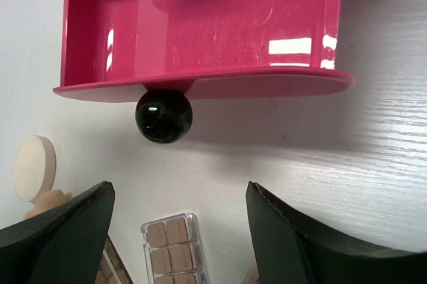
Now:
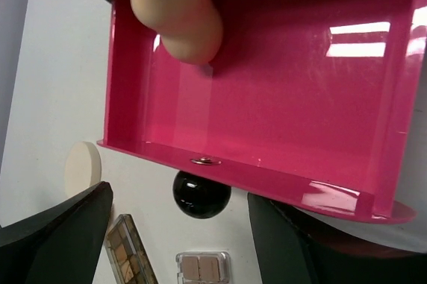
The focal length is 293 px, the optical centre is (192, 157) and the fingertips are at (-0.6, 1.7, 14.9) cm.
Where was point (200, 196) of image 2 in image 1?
[162, 120]
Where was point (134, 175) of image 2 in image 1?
[93, 160]
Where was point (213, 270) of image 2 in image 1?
[180, 231]
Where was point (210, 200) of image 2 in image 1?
[172, 123]
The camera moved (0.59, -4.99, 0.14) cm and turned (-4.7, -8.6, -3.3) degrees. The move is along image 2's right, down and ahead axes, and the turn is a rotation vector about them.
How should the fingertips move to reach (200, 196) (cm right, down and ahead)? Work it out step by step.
Match in image 1: (162, 120)
Lens distortion: small
Without the rotation = (162, 120) rotated by (4.7, 8.6, 3.3) degrees = (209, 95)
Shift in y = 95 - 196 = -101 px
Pixels from centre = 95 - 157 = -62 px
Depth = (focal length · move down - pixels from centre · move ahead) / shift = (293 · (-4.99) - (-62) · 0.14) / (-101) = (-1462.07 - (-8.68)) / (-101) = -1453.39 / (-101) = 14.4 cm
Right of the camera = (x - centre x) · depth / focal length = (200 - 192) · 14.4 / 293 = 0.4 cm
Down from the camera = (y - centre y) · depth / focal length = (196 - 157) · 14.4 / 293 = 1.9 cm
Offset = (right, down, depth) - fingertips = (0.4, 1.9, 14.4) - (-0.6, 1.7, 14.9) = (1.0, 0.2, -0.5) cm
Would the fingertips close on that exact spot? yes
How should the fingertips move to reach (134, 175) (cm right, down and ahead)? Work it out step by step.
Match in image 1: (93, 160)
Lens distortion: small
Without the rotation = (93, 160) rotated by (4.7, 8.6, 3.3) degrees = (140, 132)
Shift in y = 132 - 175 = -43 px
Pixels from centre = 132 - 157 = -25 px
Depth = (focal length · move down - pixels from centre · move ahead) / shift = (293 · (-4.99) - (-25) · 0.14) / (-43) = (-1462.07 - (-3.5)) / (-43) = -1458.57 / (-43) = 33.9 cm
Right of the camera = (x - centre x) · depth / focal length = (134 - 192) · 33.9 / 293 = -6.7 cm
Down from the camera = (y - centre y) · depth / focal length = (175 - 157) · 33.9 / 293 = 2.1 cm
Offset = (right, down, depth) - fingertips = (-6.7, 2.1, 33.9) - (-0.6, 1.7, 14.9) = (-6.1, 0.4, 19.0) cm
Would the fingertips close on that exact spot? no
